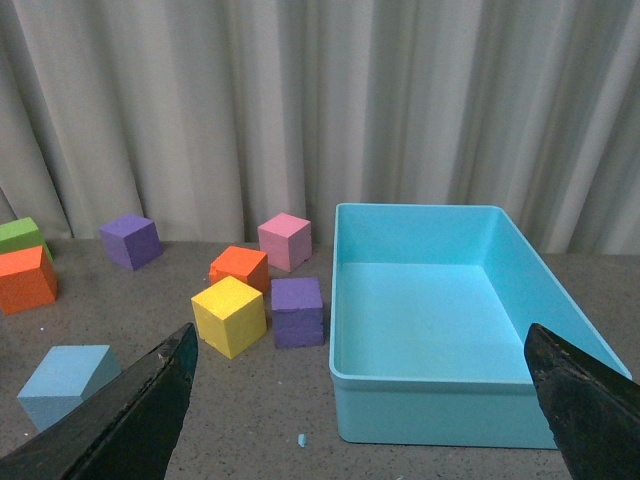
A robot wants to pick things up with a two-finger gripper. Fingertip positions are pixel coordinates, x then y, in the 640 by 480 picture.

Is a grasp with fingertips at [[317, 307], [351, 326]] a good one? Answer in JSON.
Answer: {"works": true}

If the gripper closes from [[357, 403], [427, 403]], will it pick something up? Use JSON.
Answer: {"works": false, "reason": "too_narrow"}

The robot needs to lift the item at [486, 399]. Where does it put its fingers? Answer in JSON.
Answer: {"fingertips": [[319, 369], [345, 371]]}

